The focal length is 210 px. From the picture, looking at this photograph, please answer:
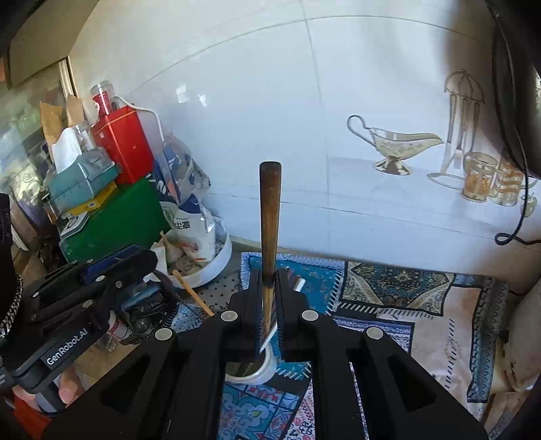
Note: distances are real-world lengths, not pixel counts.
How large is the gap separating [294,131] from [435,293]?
41.8cm

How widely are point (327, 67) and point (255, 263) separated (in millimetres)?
421

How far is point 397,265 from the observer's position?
0.340 m

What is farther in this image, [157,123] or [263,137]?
[157,123]

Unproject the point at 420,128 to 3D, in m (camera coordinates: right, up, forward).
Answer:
(0.193, 0.118, 0.185)

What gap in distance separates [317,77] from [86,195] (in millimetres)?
501

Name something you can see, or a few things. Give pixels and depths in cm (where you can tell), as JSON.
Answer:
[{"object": "brown wooden handle", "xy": [269, 216]}, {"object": "cup", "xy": [256, 367], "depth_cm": 24.0}]

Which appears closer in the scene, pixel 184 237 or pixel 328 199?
pixel 328 199

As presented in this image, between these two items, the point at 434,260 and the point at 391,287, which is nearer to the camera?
the point at 434,260

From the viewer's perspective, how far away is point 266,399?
0.850 ft

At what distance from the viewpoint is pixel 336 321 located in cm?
35.0

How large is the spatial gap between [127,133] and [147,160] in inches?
3.64

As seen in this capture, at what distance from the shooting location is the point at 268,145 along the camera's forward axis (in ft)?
1.028

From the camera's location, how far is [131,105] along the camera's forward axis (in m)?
0.354

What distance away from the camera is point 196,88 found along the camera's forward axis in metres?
0.289

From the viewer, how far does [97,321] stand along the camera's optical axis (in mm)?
73

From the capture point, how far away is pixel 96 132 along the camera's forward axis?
36.2 centimetres

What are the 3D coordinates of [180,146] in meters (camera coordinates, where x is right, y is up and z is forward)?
(-0.153, 0.140, 0.339)
